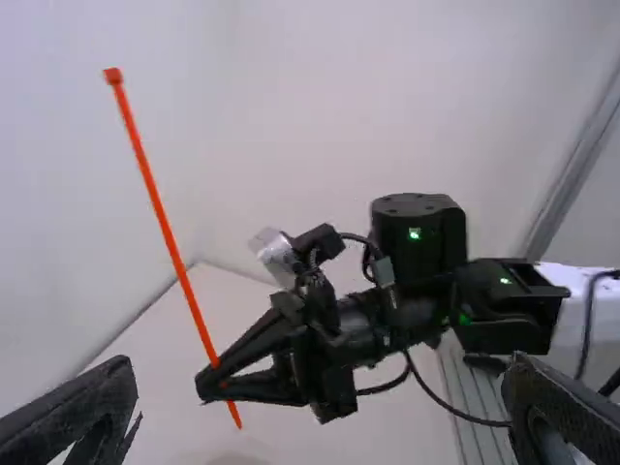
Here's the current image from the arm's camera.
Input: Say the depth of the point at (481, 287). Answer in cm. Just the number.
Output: 29.7
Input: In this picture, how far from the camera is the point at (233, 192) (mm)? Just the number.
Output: 969
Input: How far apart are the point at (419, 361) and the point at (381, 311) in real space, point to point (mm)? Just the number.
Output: 684
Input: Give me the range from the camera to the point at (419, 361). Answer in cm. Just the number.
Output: 90.6
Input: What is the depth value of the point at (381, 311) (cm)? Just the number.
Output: 29.7
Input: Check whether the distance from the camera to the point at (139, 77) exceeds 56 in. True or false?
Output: False.
